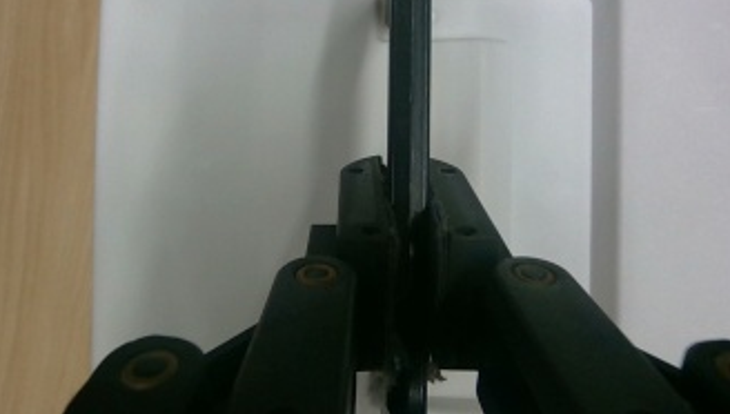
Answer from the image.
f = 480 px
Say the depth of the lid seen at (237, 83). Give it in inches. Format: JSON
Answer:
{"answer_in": 7.4}
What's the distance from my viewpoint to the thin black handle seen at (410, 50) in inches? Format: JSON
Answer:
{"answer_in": 3.5}
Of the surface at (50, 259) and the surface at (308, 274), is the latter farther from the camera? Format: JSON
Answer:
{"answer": false}
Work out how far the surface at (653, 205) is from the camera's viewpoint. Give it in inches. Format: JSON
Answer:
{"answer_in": 7.3}
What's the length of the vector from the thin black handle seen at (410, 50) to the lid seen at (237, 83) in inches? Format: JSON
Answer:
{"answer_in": 4.6}
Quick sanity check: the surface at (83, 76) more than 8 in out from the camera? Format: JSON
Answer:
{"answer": true}
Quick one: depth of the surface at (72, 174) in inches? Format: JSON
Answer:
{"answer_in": 13.7}
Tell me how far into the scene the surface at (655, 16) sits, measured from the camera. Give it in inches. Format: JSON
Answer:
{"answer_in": 7.1}
